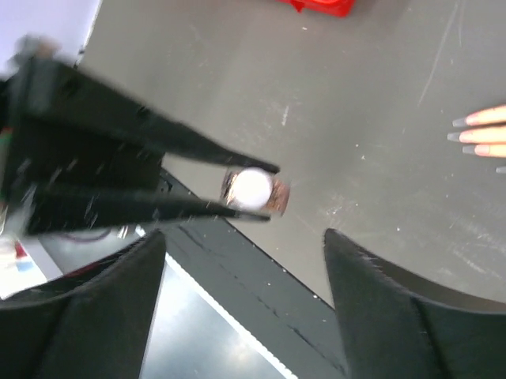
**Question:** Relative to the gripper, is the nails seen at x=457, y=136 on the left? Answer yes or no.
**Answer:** no

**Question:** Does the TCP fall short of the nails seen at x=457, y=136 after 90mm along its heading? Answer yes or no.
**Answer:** yes

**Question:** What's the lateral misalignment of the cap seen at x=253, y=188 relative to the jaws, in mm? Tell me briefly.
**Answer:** Approximately 4mm right.

